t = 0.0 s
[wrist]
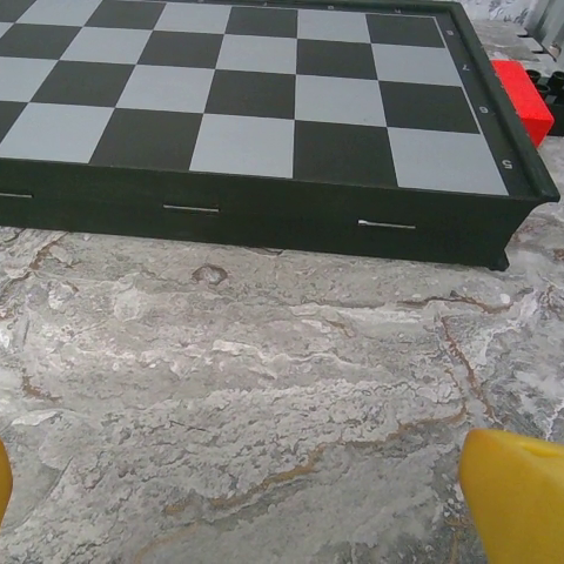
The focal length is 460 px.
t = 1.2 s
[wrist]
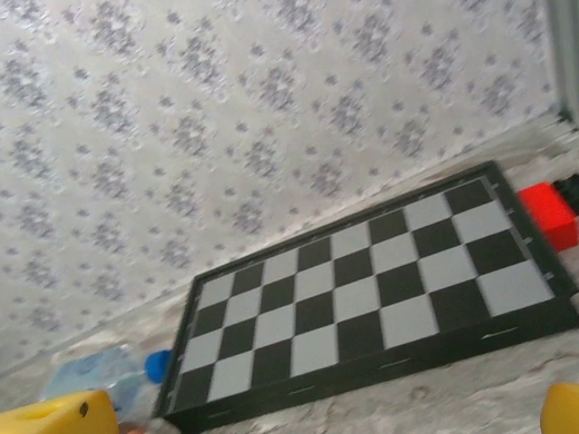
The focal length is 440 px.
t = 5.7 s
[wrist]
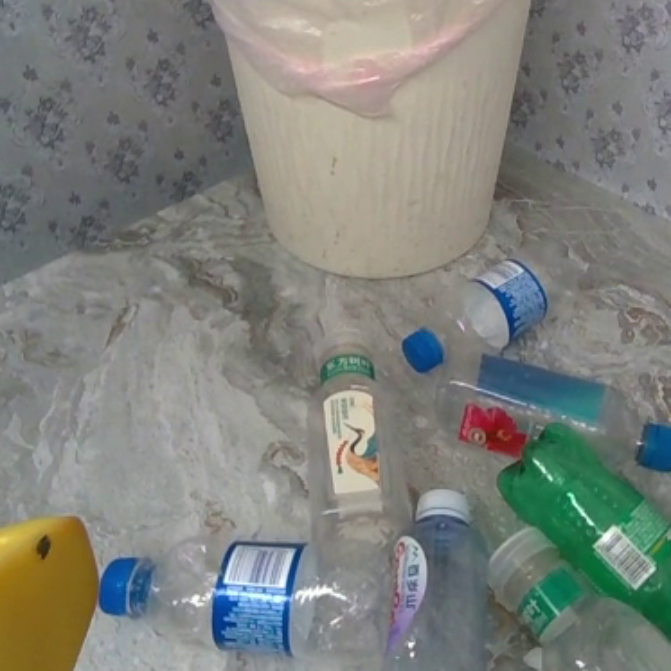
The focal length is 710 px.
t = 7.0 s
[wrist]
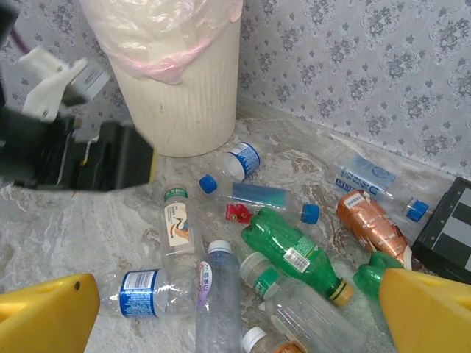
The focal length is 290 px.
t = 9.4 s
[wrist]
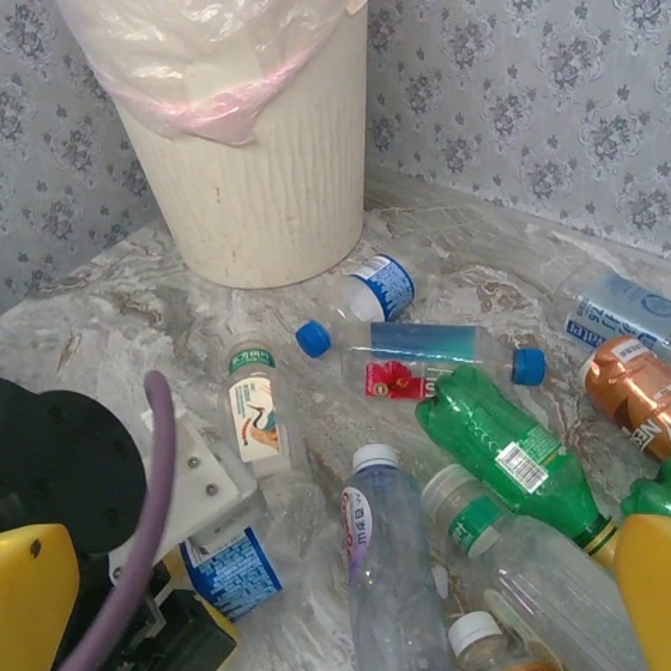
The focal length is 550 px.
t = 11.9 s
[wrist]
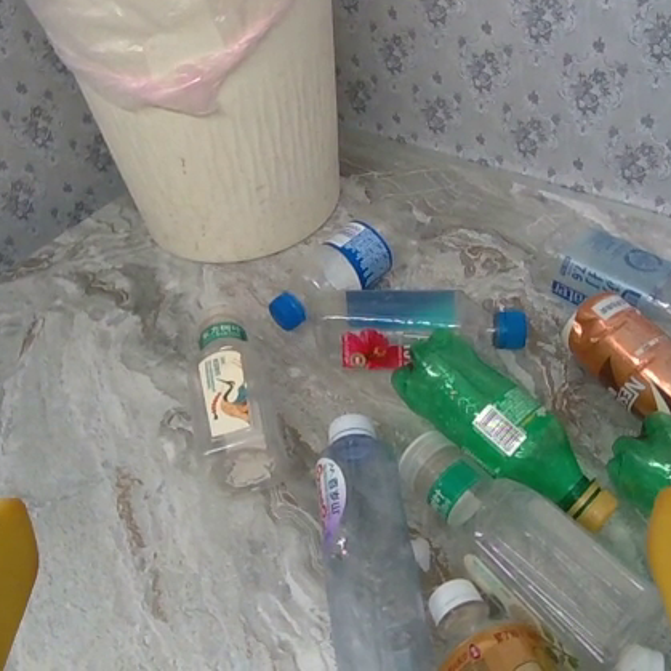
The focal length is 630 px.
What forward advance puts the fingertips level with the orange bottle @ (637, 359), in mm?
around 293 mm
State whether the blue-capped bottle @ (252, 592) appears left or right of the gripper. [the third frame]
left
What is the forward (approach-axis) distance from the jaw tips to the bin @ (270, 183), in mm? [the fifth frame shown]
around 435 mm
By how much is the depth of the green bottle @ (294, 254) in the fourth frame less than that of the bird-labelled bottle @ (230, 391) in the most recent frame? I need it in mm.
66 mm
